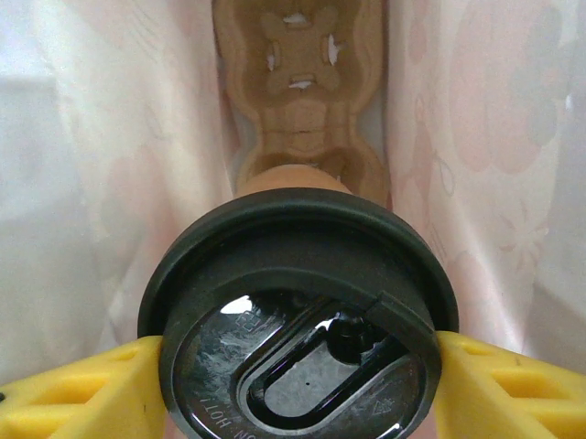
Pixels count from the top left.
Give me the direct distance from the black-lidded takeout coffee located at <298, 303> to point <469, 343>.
Around 4.2 cm.
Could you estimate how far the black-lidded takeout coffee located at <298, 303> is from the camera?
Around 7.6 cm.
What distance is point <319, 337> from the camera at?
Around 7.9 cm.
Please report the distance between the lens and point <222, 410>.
Around 8.5 cm.
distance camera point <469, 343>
Around 8.3 cm.
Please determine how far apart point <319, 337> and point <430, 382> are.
Around 2.9 cm.
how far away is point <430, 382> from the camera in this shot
Around 8.2 cm.
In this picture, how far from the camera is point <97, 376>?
Around 7.0 cm.
